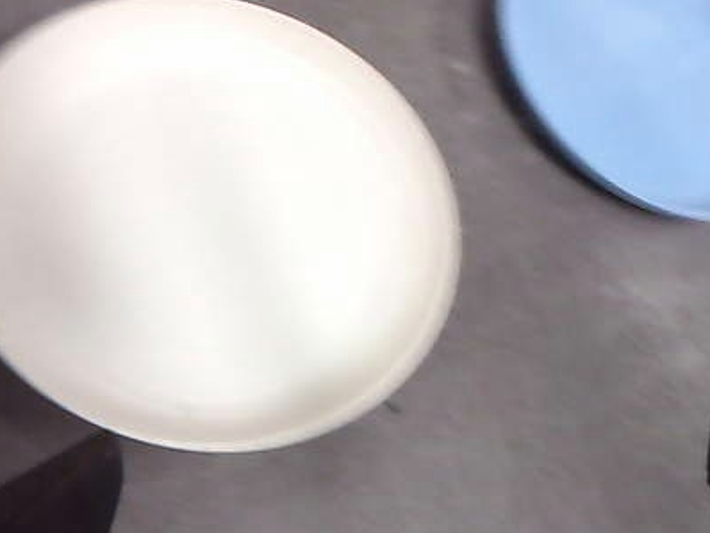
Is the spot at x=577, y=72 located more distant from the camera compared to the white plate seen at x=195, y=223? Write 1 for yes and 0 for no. 1
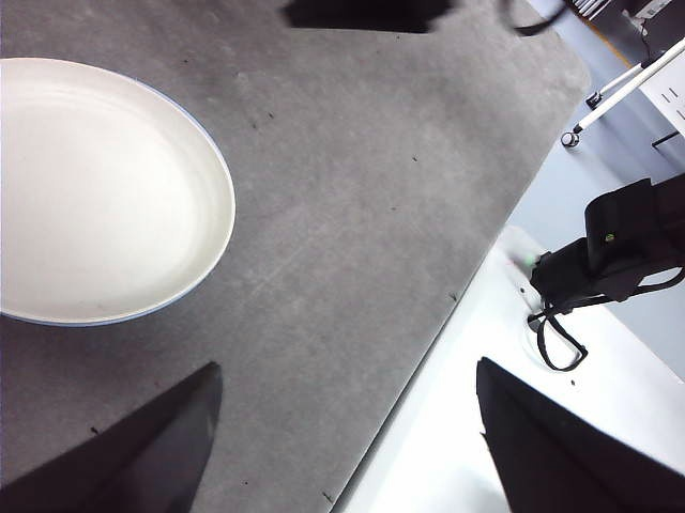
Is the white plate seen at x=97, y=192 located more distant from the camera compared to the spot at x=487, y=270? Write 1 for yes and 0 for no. 0
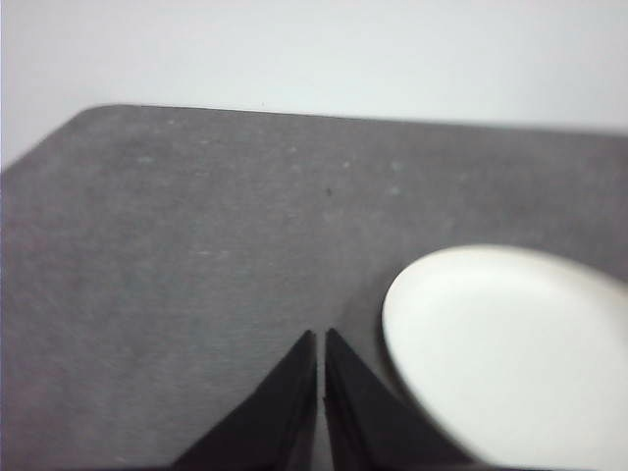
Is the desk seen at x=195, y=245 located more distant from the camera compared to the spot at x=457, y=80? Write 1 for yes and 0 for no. 0
